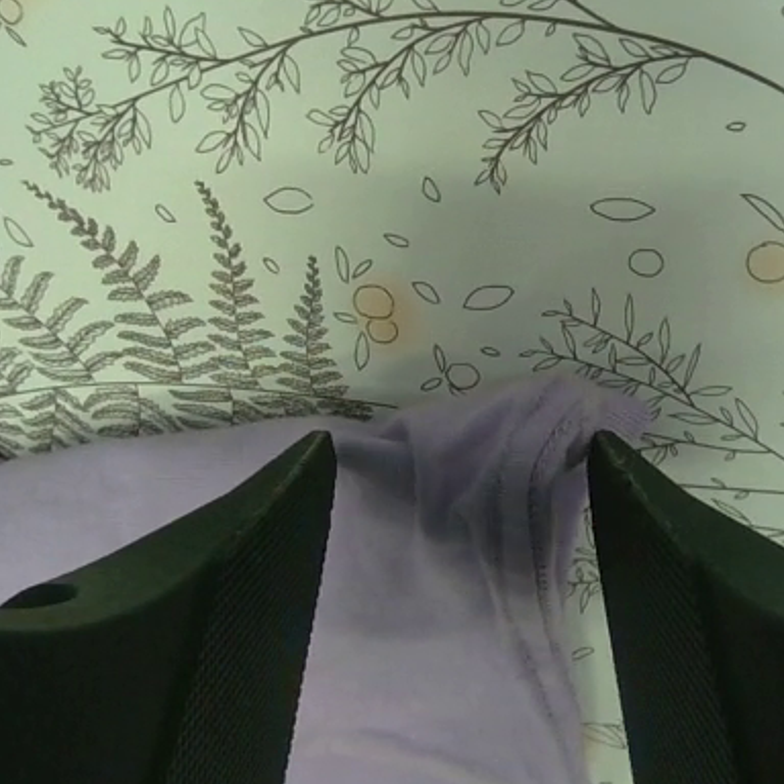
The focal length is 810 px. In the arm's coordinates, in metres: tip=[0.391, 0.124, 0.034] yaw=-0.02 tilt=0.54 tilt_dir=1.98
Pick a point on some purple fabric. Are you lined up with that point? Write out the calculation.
Purple fabric: pixel (439, 709)
Spot straight below the gripper: (477, 412)
Offset right in the image ≈ -0.008 m
Offset up in the image ≈ -0.078 m
Image right, in the arm's axes = (cos(yaw), sin(yaw)) = (cos(-0.02), sin(-0.02)) = (1.000, -0.020)
Image up, in the arm's axes = (-sin(yaw), cos(yaw)) = (0.020, 1.000)
Move = offset right × image right + offset up × image up = -0.008 × (1.000, -0.020) + (-0.078) × (0.020, 1.000) = (-0.010, -0.078) m
New position = tip + move = (0.391, 0.124) + (-0.010, -0.078) = (0.381, 0.046) m
Distance to move = √((-0.010)² + (-0.078)²) = 0.079 m
Lined up (within 0.02 m)? 0.079 ≥ 0.02, so no
